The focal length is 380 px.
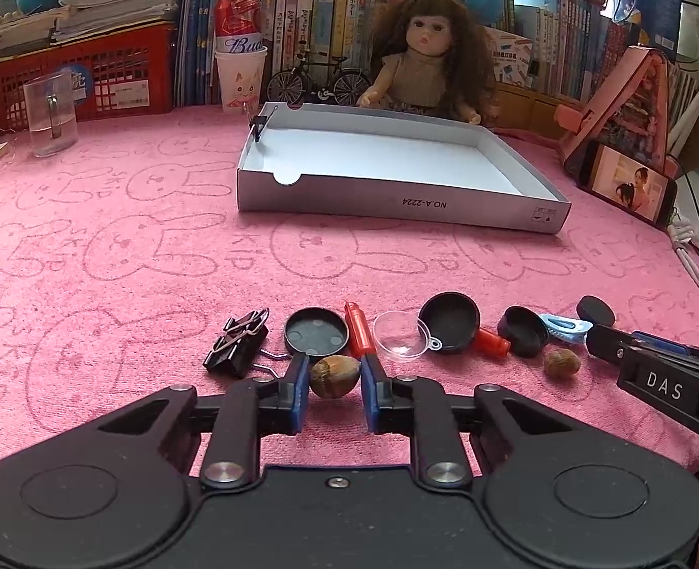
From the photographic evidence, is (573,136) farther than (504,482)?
Yes

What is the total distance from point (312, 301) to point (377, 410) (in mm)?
127

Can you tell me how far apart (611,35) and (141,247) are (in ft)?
2.953

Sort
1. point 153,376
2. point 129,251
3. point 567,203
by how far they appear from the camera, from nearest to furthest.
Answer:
1. point 153,376
2. point 129,251
3. point 567,203

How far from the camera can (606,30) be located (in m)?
0.515

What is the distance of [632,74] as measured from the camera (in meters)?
0.359

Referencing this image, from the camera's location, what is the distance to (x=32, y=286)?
0.189 meters

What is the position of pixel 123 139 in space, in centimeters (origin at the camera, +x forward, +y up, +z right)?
(40.0, 18.5, -29.1)

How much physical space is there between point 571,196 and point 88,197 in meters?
0.554

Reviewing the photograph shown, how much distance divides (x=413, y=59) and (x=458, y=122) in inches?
4.64

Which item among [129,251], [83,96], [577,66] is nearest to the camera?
[129,251]

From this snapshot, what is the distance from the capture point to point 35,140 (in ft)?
1.104

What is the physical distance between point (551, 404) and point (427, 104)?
0.465 meters

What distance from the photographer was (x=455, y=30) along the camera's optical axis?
42.9cm

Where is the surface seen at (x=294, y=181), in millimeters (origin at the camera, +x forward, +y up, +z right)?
(273, 76, -41)

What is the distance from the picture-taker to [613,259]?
319 millimetres

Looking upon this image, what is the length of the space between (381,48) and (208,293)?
0.469 meters

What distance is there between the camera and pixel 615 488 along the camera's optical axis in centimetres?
4.7

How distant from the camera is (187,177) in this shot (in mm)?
323

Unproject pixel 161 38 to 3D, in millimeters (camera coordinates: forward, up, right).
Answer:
(421, 360, -276)

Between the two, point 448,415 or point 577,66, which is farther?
point 577,66

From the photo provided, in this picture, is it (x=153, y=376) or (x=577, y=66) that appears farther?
(x=577, y=66)

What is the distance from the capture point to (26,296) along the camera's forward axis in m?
0.182
